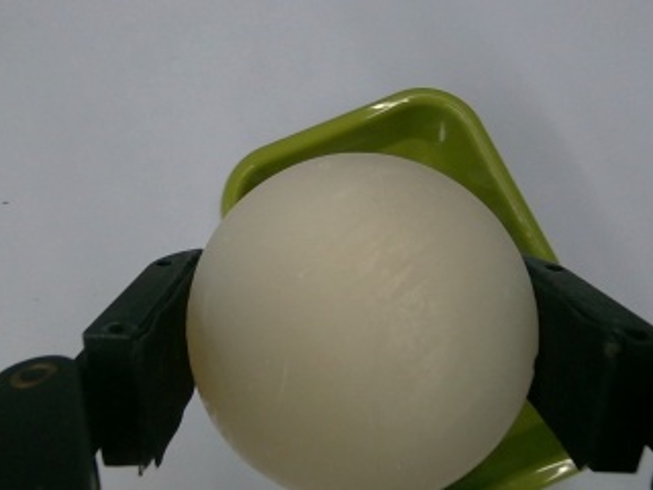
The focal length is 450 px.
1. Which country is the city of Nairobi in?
Nairobi is in Kenya.
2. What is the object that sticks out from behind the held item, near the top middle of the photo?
It is a green tray or shallow dish with rounded corners.
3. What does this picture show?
A black gripper holds a round, cream-coloured ball over a green tray on a pale surface.
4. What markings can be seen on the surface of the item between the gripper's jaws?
Faint pale streaks
5. Say whether the smooth cream ball @ (364, 315) is located less than 0.1 meters from the camera that shot this.
Yes.
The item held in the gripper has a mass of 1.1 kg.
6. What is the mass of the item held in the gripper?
Its mass is 1.1 kg.
7. Please report how much more distance separates the camera from the green tray @ (445, 131) than from pixel (152, 284).
Around 0.081 meters.
